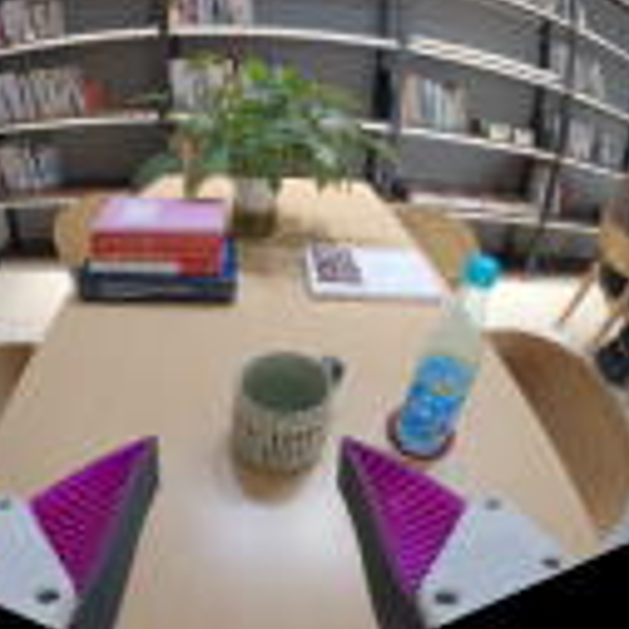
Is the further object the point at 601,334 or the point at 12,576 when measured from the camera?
the point at 601,334

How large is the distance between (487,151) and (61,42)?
240.9cm

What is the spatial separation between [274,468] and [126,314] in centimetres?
35.3

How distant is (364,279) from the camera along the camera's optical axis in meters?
0.748

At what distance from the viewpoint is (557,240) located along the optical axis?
9.103 ft

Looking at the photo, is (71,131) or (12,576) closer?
(12,576)

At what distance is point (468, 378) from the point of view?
1.316 feet

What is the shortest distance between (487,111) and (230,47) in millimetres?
1505

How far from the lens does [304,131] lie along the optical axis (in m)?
0.677

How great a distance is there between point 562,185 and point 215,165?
250.3 centimetres

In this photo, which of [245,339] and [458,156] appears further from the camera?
[458,156]

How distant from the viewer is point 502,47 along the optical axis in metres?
1.975

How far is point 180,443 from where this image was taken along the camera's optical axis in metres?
0.439

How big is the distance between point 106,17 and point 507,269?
274.3cm

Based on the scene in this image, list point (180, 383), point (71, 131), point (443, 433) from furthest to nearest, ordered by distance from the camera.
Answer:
point (71, 131)
point (180, 383)
point (443, 433)

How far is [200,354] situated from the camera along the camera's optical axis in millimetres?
567

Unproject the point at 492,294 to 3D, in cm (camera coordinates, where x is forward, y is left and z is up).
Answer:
(236.8, -104.5, 9.5)

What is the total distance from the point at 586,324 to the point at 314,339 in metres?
2.278

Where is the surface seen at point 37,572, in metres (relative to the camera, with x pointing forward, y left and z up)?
(0.068, 0.057, -0.060)

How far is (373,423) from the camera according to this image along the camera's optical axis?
501 mm

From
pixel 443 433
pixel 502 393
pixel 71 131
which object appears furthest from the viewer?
pixel 71 131

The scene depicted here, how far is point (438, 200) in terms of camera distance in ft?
7.102

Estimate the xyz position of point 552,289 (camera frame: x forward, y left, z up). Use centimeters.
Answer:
(249.9, -156.0, 12.2)
